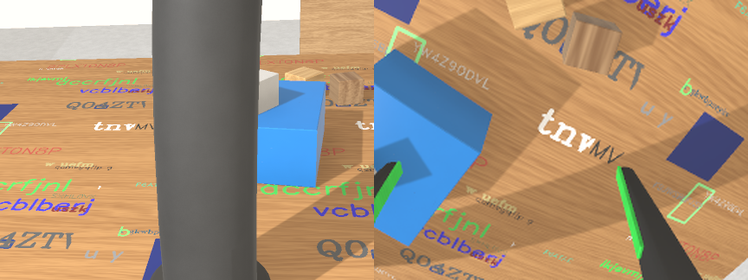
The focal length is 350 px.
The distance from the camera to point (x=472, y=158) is 24.8 cm.
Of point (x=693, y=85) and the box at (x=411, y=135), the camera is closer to the box at (x=411, y=135).
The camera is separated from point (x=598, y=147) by 32.2 cm.
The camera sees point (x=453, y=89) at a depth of 28.3 cm.
